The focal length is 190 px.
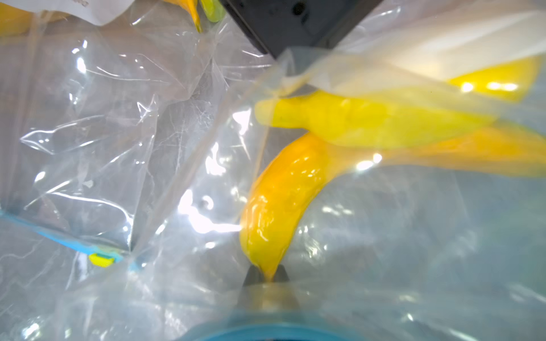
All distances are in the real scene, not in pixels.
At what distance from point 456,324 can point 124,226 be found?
0.701 feet

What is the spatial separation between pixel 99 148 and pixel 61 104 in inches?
2.03

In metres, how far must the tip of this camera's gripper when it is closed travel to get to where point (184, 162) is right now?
0.091

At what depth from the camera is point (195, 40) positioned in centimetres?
17.1

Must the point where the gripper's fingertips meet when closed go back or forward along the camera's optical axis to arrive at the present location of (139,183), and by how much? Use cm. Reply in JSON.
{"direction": "forward", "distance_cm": 3.8}

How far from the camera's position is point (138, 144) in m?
0.142

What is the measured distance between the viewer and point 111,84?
6.16 inches

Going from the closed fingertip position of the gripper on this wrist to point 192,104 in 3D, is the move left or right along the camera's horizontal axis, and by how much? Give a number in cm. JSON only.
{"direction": "left", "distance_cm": 6.0}

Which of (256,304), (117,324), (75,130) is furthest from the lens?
(75,130)

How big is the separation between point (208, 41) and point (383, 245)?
0.205m

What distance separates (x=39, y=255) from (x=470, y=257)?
27.7 centimetres

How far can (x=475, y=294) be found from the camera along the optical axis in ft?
0.392

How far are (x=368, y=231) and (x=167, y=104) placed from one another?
0.565ft

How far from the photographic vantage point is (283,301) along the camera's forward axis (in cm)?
6.9

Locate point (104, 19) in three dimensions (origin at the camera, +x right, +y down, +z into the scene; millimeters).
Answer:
(-112, -94, 131)

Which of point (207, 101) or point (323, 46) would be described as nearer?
point (323, 46)

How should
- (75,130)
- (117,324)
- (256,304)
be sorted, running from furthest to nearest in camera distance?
(75,130)
(117,324)
(256,304)

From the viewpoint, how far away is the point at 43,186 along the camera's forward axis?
0.132 metres

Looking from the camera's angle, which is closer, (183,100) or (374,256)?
(374,256)

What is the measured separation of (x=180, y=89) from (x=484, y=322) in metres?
0.253

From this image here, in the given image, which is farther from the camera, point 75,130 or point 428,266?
point 75,130

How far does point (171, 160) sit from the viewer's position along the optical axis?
0.138 meters

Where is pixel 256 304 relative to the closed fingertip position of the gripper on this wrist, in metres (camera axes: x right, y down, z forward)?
(-0.004, -0.004, -0.026)

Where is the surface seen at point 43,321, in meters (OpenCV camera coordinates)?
(-0.129, 0.084, 0.111)

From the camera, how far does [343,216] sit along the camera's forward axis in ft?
0.431

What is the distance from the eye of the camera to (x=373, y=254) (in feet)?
0.410

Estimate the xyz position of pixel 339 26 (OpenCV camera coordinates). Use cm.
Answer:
(2.7, -4.8, 7.0)
